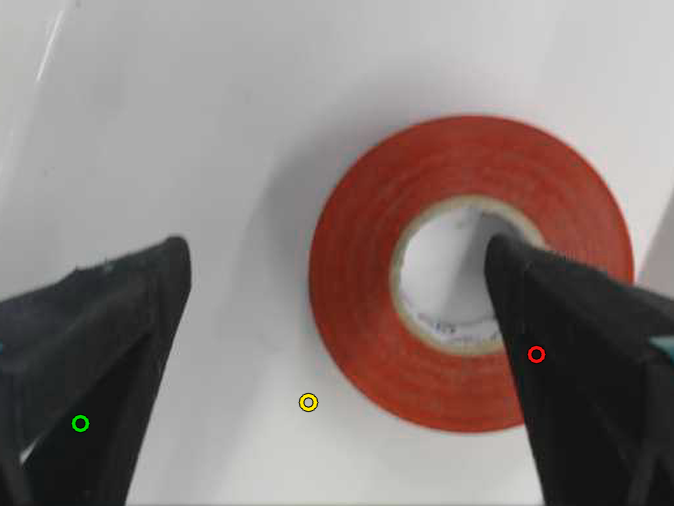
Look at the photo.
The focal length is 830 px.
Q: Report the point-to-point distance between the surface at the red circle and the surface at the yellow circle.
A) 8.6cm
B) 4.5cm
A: A
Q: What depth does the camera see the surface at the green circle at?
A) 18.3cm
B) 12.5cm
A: B
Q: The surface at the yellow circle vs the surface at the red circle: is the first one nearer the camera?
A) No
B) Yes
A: A
